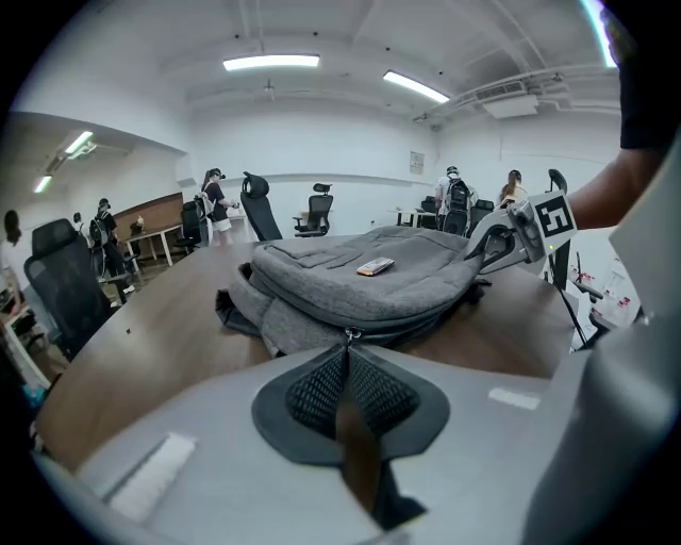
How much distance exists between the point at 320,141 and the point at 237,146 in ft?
5.284

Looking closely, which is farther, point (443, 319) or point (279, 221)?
point (279, 221)

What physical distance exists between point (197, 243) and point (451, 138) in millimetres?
6058

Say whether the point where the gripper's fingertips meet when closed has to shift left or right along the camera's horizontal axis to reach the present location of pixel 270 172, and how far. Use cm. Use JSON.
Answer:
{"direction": "left", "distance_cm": 141.1}

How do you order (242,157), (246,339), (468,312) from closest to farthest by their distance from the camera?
(246,339) → (468,312) → (242,157)

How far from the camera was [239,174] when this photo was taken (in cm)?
250.2

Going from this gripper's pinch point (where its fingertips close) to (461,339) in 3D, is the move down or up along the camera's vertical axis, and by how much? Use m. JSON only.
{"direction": "down", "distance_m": 0.045}

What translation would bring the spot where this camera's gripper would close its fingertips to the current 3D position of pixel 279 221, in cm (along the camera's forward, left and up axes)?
(305.4, 135.0, 101.6)

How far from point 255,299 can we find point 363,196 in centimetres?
369.5

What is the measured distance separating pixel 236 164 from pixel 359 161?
8.083 feet

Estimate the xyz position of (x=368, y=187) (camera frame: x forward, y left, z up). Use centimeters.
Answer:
(337.4, -56.9, 180.2)

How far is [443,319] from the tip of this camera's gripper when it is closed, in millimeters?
183

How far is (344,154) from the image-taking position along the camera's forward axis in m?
2.917

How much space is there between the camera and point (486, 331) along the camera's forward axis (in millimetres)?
186

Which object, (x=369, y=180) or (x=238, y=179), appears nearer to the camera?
(x=238, y=179)

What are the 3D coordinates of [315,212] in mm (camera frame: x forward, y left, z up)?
(2502, 452, 900)

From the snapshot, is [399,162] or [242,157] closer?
[242,157]

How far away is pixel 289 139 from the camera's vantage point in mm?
2522

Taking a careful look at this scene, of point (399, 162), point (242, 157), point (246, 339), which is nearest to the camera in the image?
point (246, 339)

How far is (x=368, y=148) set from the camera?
2972 mm

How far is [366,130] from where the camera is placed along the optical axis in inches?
109.76

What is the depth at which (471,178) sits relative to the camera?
8.646 ft

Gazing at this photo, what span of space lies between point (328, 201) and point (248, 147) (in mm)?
1947

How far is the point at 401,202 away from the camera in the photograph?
3.744m

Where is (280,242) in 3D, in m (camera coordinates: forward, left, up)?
(0.627, 0.257, 0.105)

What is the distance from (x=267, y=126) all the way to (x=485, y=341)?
3.857 metres

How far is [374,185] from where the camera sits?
3.386 m
